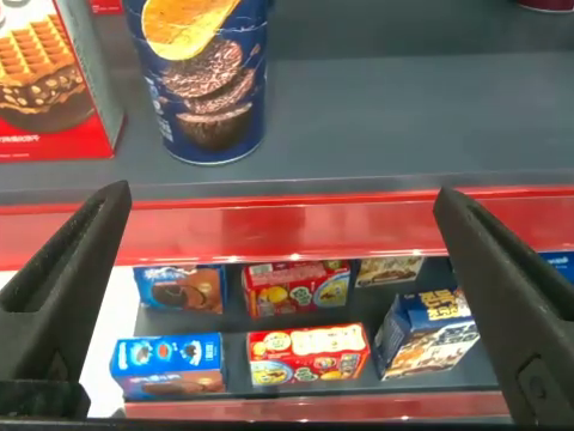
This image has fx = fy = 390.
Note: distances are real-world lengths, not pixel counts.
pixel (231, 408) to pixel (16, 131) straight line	435 mm
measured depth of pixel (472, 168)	246 mm
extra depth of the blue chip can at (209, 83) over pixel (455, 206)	80 mm
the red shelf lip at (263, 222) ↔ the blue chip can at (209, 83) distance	79 mm
